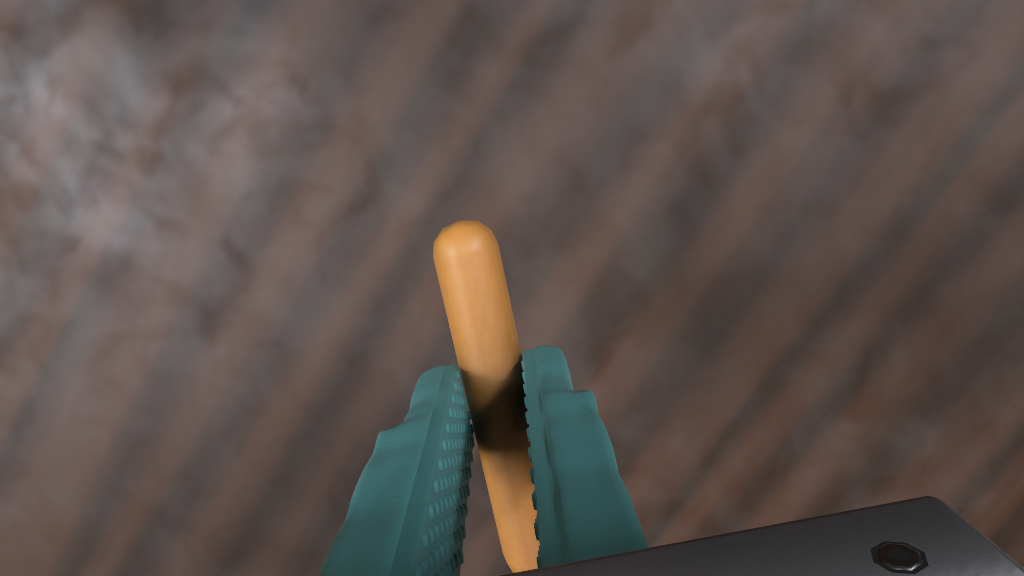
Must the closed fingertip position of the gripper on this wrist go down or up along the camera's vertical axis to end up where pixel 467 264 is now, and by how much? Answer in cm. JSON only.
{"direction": "up", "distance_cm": 3.7}

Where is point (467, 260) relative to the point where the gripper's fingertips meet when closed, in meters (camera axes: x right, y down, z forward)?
(-0.008, -0.038, -0.018)

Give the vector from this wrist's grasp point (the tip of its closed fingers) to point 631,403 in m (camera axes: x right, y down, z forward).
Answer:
(0.064, 0.027, 0.137)

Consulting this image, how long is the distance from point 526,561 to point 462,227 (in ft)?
0.325

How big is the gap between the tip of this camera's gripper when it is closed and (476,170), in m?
0.139

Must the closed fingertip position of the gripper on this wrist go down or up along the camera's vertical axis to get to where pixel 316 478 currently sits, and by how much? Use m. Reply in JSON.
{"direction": "down", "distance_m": 0.067}

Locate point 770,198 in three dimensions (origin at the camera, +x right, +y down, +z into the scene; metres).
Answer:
(0.121, -0.042, 0.298)

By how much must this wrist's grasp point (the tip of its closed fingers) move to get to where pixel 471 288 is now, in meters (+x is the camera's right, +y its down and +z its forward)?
(-0.007, -0.031, -0.016)

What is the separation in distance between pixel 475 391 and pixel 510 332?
1.9cm

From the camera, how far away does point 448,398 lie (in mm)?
156

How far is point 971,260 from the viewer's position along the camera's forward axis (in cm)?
30.6

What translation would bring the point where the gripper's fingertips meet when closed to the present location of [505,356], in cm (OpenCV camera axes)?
(0.2, -1.2, -1.0)

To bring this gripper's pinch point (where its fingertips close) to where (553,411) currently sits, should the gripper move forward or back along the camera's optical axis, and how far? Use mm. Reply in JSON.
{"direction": "back", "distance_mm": 48}

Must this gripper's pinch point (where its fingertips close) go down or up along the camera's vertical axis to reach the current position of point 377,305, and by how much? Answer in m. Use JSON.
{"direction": "up", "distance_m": 0.022}

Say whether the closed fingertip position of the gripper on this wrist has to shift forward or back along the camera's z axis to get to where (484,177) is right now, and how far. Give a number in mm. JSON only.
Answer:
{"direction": "forward", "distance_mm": 110}

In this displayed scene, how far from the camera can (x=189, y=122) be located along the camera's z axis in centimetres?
28.6

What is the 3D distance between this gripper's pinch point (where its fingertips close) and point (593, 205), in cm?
14.0

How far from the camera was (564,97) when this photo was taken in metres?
0.286

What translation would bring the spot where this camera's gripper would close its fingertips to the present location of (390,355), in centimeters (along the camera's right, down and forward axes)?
(-5.6, 0.2, 12.9)

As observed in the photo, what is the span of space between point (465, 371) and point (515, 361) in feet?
0.046
